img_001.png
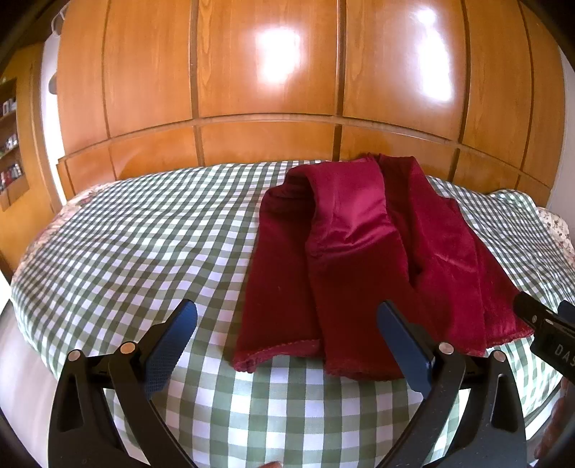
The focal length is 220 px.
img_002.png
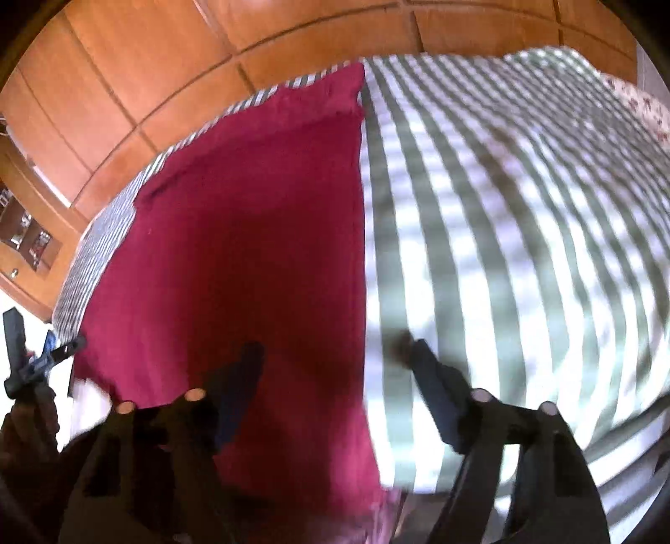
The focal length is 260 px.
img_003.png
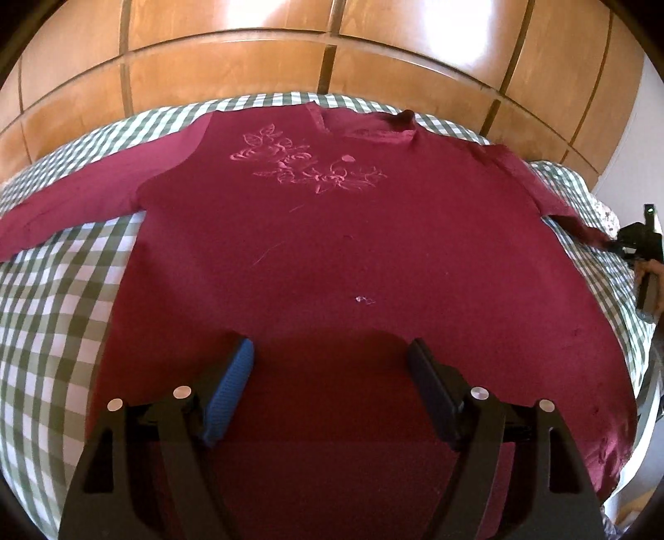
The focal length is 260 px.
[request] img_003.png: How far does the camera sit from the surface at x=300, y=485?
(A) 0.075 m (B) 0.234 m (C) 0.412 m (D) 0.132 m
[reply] (A)
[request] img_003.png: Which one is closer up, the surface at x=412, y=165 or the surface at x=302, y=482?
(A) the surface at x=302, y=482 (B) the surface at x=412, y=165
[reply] (A)
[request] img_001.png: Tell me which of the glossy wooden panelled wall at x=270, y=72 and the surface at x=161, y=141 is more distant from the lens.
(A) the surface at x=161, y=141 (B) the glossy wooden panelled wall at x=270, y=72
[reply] (A)
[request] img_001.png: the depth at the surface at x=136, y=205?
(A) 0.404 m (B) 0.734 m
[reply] (A)
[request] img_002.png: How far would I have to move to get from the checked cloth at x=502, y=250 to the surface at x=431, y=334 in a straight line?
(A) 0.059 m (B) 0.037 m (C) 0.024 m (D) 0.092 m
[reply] (A)
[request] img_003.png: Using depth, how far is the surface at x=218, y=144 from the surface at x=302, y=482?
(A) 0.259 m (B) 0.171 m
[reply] (A)
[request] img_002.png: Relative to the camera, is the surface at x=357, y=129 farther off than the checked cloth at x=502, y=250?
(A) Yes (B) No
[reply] (A)
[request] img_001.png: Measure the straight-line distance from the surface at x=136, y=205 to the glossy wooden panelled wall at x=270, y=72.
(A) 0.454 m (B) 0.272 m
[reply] (A)
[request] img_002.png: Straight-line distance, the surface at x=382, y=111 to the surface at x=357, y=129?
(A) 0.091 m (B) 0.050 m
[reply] (B)
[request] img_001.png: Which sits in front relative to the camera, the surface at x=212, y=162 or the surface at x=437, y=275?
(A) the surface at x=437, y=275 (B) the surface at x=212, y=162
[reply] (A)
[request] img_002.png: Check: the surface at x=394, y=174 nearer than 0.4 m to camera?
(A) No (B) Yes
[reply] (B)
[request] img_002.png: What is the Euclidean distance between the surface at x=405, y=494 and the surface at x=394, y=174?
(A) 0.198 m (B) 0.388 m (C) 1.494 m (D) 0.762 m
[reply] (A)
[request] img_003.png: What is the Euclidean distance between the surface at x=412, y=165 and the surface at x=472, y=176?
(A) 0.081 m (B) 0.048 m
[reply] (A)
